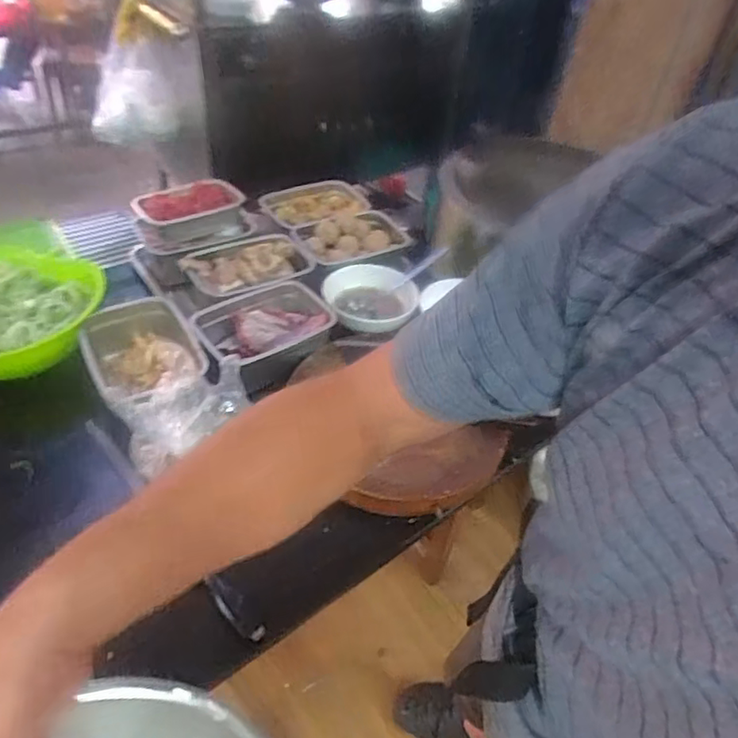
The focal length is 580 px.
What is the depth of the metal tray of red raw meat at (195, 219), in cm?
106.1
